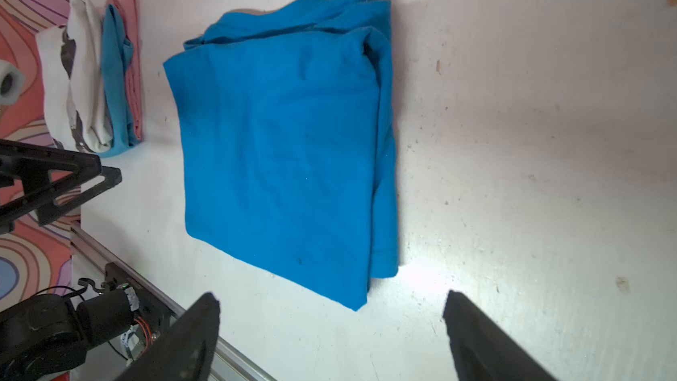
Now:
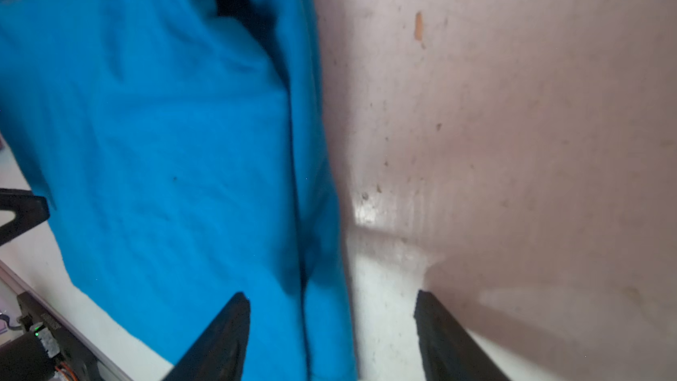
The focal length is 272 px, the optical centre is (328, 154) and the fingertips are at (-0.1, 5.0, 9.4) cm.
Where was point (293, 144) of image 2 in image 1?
[379, 112]
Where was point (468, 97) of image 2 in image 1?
[459, 95]
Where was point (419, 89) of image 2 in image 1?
[437, 92]
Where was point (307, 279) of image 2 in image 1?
[376, 188]
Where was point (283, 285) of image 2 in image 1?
[365, 187]
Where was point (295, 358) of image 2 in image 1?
[364, 238]
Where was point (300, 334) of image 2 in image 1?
[368, 222]
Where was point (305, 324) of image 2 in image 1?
[372, 216]
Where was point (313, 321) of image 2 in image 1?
[377, 214]
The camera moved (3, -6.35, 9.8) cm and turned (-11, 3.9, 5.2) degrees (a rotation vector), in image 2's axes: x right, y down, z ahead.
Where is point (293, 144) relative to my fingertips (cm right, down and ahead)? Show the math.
Match in image 1: (379, 112)
Lens distortion: small
Without the rotation = (379, 112) rotated by (11, -3.9, -5.2) degrees = (356, 53)
Shift in y = 53 - 144 = -91 px
Pixels from centre = 53 - 154 = -101 px
Depth = (focal length * move down - pixels from centre * move ahead) / shift = (272 * (-6.35) - (-101) * 9.8) / (-91) = (-1727.2 - (-989.8)) / (-91) = -737.4 / (-91) = 8.1 cm
Right of the camera = (x - centre x) * depth / focal length = (293 - 328) * 8.1 / 272 = -1.0 cm
Down from the camera = (y - centre y) * depth / focal length = (144 - 154) * 8.1 / 272 = -0.3 cm
Offset = (right, down, depth) - fingertips = (-1.0, -0.3, 8.1) - (-0.1, 5.0, 9.4) = (-0.9, -5.3, -1.3) cm
Would the fingertips close on that exact spot? no
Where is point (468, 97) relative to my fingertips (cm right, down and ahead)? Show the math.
Match in image 1: (459, 95)
Lens distortion: small
Without the rotation = (459, 95) rotated by (11, -3.9, -5.2) degrees = (436, 28)
Shift in y = 28 - 97 = -69 px
Pixels from centre = 28 - 154 = -126 px
Depth = (focal length * move down - pixels from centre * move ahead) / shift = (272 * (-6.35) - (-126) * 9.8) / (-69) = (-1727.2 - (-1234.8)) / (-69) = -492.4 / (-69) = 7.1 cm
Right of the camera = (x - centre x) * depth / focal length = (468 - 328) * 7.1 / 272 = 3.7 cm
Down from the camera = (y - centre y) * depth / focal length = (97 - 154) * 7.1 / 272 = -1.5 cm
Offset = (right, down, depth) - fingertips = (3.7, -1.5, 7.1) - (-0.1, 5.0, 9.4) = (3.8, -6.5, -2.3) cm
Would the fingertips close on that exact spot? no
